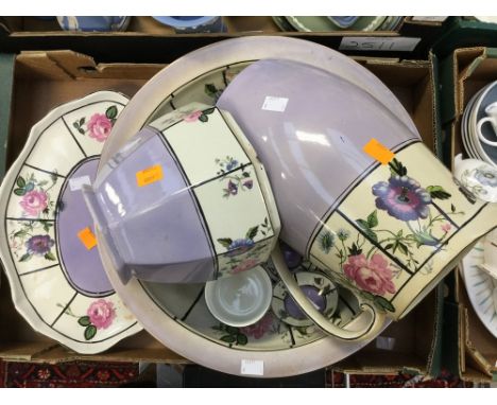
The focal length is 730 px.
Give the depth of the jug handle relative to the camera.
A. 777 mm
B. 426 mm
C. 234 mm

A. 777 mm

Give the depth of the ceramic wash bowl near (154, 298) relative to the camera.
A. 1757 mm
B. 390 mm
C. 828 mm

C. 828 mm

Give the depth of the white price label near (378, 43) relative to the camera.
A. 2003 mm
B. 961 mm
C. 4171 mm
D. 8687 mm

B. 961 mm

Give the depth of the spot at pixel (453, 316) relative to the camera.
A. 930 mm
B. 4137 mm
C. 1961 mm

A. 930 mm

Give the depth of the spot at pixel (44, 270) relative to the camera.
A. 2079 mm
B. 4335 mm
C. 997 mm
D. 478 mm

C. 997 mm

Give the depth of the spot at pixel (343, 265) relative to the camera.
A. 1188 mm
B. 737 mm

B. 737 mm

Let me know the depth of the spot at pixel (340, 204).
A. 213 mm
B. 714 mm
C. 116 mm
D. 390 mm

B. 714 mm

